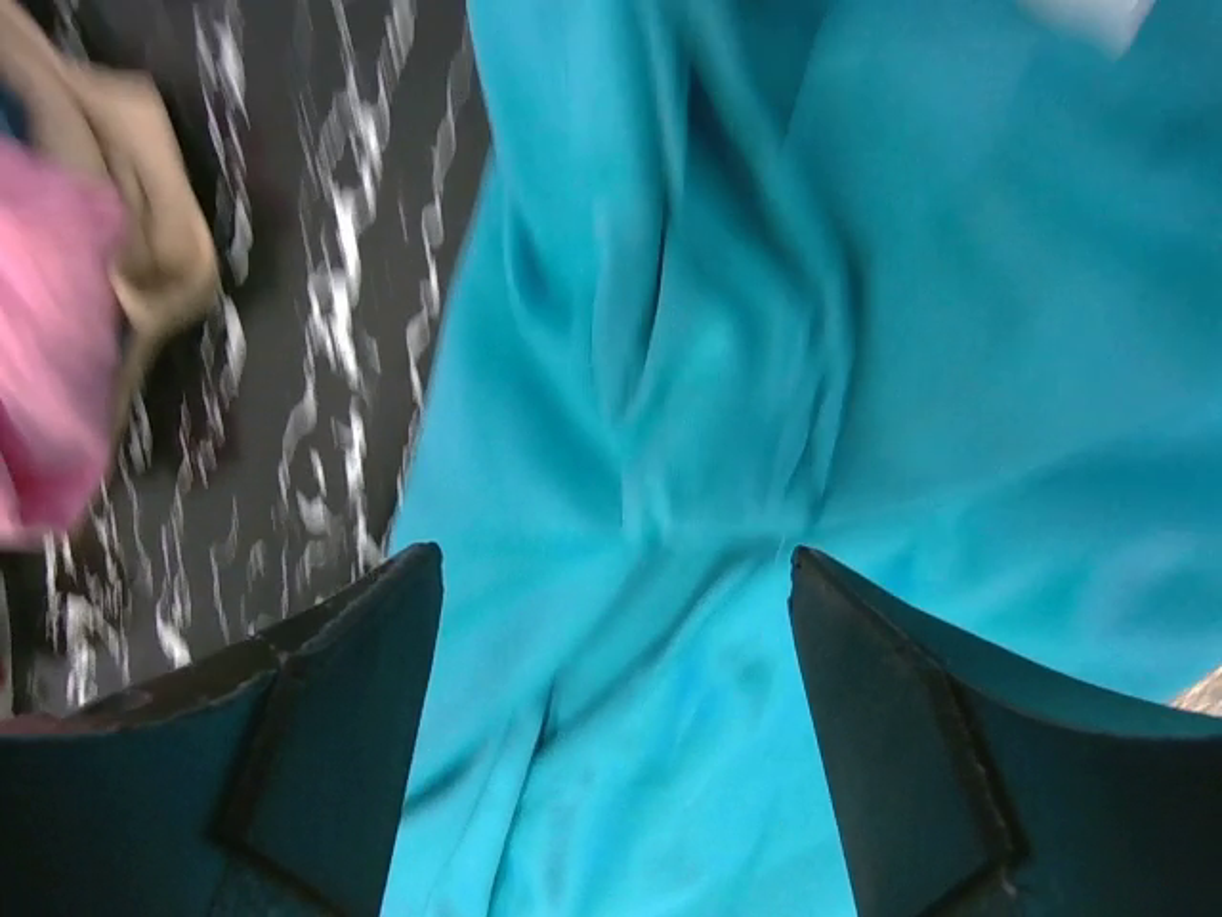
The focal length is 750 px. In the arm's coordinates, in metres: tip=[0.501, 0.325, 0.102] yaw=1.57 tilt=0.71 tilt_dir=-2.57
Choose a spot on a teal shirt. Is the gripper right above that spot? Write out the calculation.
Teal shirt: at (669, 480)
Where the gripper would land: (706, 479)
Offset right in the image ≈ -0.011 m
Offset up in the image ≈ -0.001 m
Image right, in the arm's axes = (cos(yaw), sin(yaw)) = (cos(1.57), sin(1.57)) = (0.001, 1.000)
Image up, in the arm's axes = (-sin(yaw), cos(yaw)) = (-1.000, 0.001)
Move = offset right * image right + offset up * image up = -0.011 * (0.001, 1.000) + (-0.001) * (-1.000, 0.001) = (0.001, -0.011) m
Goal = tip + move = (0.501, 0.325) + (0.001, -0.011) = (0.502, 0.314) m
Distance to move = sqrt(0.001^2 + (-0.011)^2) = 0.011 m
Lined up (within 0.02 m)? 0.011 < 0.02, so yes
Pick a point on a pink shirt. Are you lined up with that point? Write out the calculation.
Pink shirt: at (48, 344)
Where the gripper would land: (706, 479)
Offset right in the image ≈ -0.256 m
Offset up in the image ≈ 0.028 m
Image right, in the arm's axes = (cos(yaw), sin(yaw)) = (cos(1.57), sin(1.57)) = (0.001, 1.000)
Image up, in the arm's axes = (-sin(yaw), cos(yaw)) = (-1.000, 0.001)
Move = offset right * image right + offset up * image up = -0.256 * (0.001, 1.000) + 0.028 * (-1.000, 0.001) = (-0.028, -0.256) m
Goal = tip + move = (0.501, 0.325) + (-0.028, -0.256) = (0.473, 0.069) m
Distance to move = sqrt((-0.028)^2 + (-0.256)^2) = 0.258 m
Lined up (within 0.02 m)? 0.258 >= 0.02, so no
